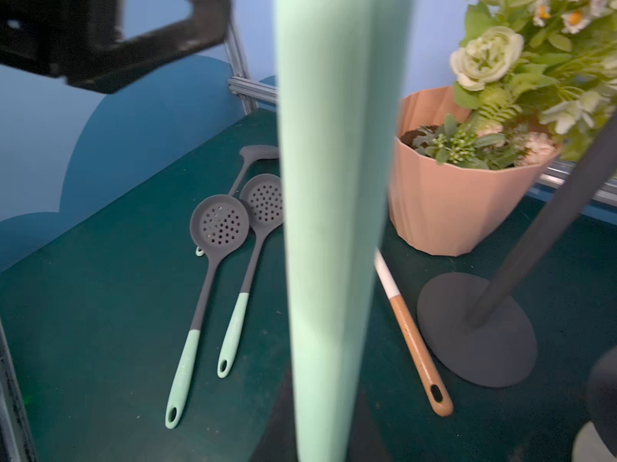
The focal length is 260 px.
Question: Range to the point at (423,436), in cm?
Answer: 29.3cm

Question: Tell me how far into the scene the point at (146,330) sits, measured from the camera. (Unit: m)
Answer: 0.403m

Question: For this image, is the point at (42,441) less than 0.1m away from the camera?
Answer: nope

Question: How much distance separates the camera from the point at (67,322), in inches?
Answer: 16.9in

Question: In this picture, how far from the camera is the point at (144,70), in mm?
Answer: 114mm

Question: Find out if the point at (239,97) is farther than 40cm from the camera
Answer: yep

